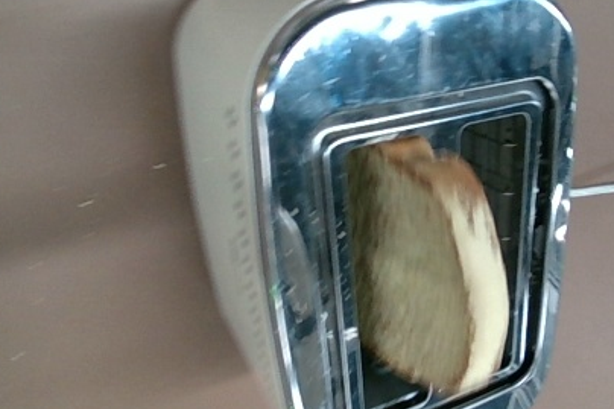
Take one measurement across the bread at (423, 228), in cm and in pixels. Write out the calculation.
Physical size ≈ 10.6 cm
Edges: (413, 135), (442, 395)
Size in the image = √((442 - 413)² + (395 - 135)²) = 262 px
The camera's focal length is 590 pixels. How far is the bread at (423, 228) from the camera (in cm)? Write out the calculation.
Distance from the camera = focal length × physical size / size in the image = 590 × 10.6 / 262 = 23.9 cm
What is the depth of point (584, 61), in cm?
49.6
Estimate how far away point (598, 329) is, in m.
0.64
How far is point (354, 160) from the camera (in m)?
0.23
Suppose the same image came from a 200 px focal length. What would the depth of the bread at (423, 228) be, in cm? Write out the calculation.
Distance from the camera = focal length × physical size / size in the image = 200 × 10.6 / 262 = 8.1 cm
